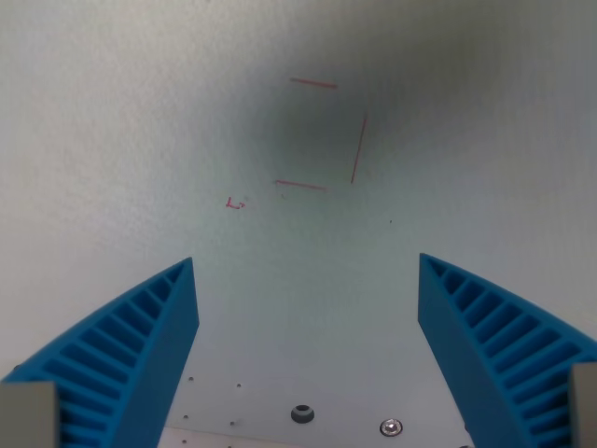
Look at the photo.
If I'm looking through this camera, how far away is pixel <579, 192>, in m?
0.405 metres.
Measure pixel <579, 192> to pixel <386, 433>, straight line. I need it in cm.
26.1 centimetres.
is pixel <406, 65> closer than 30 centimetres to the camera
No.
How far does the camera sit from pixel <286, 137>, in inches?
15.2 inches.
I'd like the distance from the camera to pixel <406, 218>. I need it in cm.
41.5 centimetres.
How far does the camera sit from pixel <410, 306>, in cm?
44.9 centimetres.
